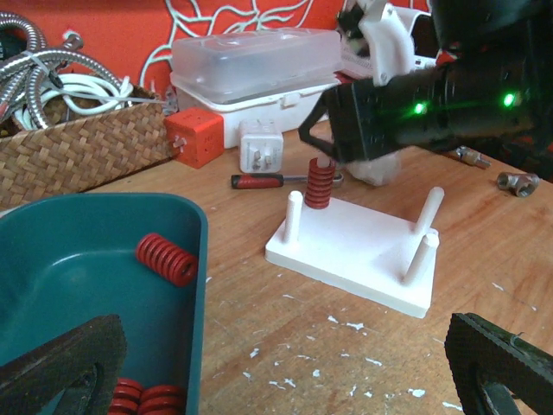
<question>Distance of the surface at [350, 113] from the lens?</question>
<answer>268 mm</answer>
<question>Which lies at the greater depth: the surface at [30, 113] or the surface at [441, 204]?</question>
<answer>the surface at [441, 204]</answer>
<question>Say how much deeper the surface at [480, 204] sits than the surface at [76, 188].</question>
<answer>72 mm</answer>
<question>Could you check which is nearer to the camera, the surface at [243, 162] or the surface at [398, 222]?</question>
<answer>the surface at [398, 222]</answer>
